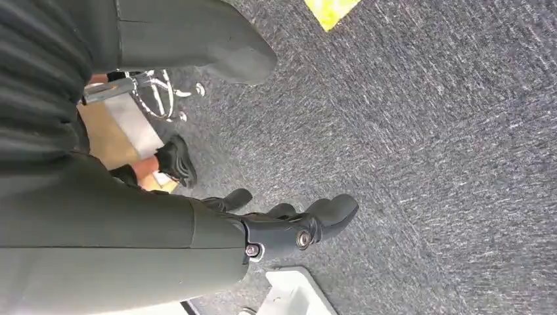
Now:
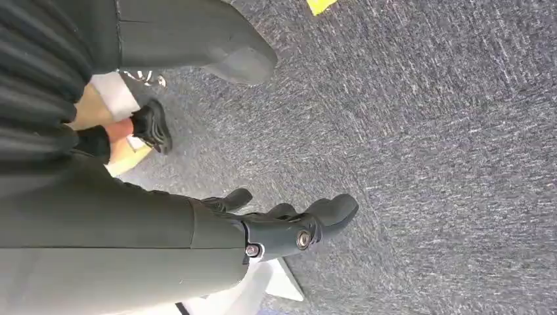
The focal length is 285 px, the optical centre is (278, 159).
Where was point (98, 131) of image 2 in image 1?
[126, 170]
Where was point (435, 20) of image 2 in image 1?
[453, 17]
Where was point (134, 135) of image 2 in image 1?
[159, 171]
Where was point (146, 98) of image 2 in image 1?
[169, 135]
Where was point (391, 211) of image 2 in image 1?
[432, 224]
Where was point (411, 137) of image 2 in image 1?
[443, 141]
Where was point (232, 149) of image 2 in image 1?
[255, 176]
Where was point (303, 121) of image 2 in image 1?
[326, 138]
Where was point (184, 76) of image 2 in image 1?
[203, 108]
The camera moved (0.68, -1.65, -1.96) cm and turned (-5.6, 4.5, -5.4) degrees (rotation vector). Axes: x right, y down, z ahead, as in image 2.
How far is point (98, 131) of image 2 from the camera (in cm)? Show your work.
Same point in image 1: (126, 170)
Lens distortion: small
Without the rotation = (126, 170) rotated by (5.6, -4.5, 5.4) degrees = (96, 126)
Shift in y = 126 − 131 = -5 px, too small to triangulate
Estimated depth ≈ 110.3 cm
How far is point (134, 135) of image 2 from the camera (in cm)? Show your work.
Same point in image 1: (159, 171)
Lens distortion: small
Without the rotation = (159, 171) rotated by (5.6, -4.5, 5.4) degrees = (132, 130)
Shift in y = 130 − 135 = -5 px, too small to triangulate
Estimated depth ≈ 126.4 cm
